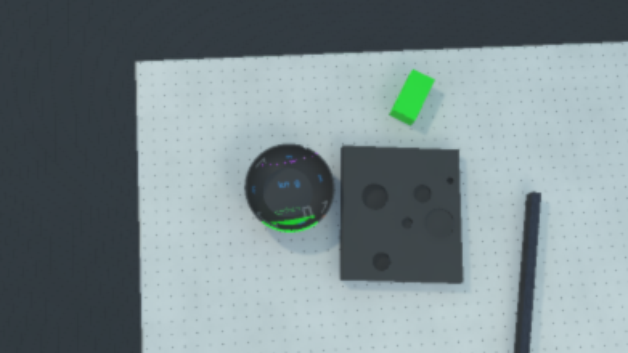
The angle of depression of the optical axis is 76°.
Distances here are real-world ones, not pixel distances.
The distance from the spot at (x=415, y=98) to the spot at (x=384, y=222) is 13.6 cm.
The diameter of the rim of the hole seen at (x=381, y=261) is 1.9 cm.
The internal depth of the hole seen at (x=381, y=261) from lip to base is 0.7 cm.
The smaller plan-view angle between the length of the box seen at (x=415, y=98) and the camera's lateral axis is 64°.
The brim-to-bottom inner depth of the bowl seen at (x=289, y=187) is 2.7 cm.
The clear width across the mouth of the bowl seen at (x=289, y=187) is 8.8 cm.
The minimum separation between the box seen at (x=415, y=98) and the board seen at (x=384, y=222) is 2.8 cm.
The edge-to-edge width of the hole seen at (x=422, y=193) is 1.9 cm.
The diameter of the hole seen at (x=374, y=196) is 2.7 cm.
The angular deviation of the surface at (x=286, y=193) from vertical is 90°.
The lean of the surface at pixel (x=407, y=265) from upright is 90°.
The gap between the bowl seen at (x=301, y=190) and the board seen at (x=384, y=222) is 1.4 cm.
